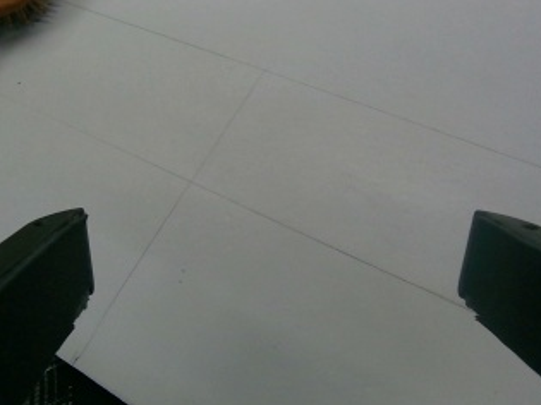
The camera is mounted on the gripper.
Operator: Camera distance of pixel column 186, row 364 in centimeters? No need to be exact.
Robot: 17 centimetres
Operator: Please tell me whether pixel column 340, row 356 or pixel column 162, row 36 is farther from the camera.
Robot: Pixel column 162, row 36
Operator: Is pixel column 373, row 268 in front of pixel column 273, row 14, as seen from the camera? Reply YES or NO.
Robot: YES
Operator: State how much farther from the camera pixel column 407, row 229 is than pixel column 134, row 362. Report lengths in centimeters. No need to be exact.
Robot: 3 centimetres
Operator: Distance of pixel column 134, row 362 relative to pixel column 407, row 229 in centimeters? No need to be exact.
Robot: 15 centimetres
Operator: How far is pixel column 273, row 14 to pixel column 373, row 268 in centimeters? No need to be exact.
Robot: 19 centimetres
